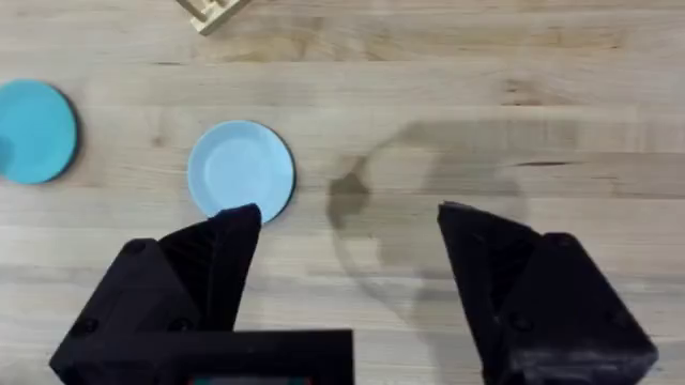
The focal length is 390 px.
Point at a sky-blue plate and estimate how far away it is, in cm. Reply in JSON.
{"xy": [241, 169], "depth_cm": 41.5}
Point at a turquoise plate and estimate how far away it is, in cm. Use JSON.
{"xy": [32, 131], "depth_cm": 43.4}
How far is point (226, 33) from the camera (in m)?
0.413
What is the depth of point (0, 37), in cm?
43.5
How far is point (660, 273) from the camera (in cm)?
38.9
